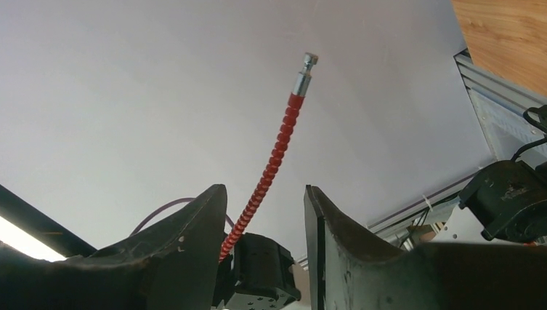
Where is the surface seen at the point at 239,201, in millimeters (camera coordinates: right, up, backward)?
(-80, -110, -743)

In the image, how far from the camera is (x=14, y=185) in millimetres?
698

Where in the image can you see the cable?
(273,156)

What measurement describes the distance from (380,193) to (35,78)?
75.3 cm

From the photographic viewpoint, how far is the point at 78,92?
0.590m

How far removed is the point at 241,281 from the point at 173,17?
1.439ft

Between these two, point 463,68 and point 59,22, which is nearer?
point 59,22

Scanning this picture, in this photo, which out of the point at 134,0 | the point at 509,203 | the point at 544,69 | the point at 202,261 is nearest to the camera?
the point at 202,261

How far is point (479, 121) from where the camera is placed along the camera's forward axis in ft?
2.098

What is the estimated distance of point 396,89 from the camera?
609 mm

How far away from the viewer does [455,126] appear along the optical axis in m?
0.658

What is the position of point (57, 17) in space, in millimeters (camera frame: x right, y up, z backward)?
(-366, 233, -521)

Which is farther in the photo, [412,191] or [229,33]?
[412,191]

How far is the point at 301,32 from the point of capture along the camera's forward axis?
546 millimetres

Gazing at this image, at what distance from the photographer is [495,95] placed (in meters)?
0.515

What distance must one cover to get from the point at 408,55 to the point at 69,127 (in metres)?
0.680

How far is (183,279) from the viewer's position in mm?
76

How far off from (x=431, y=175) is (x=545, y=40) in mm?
431
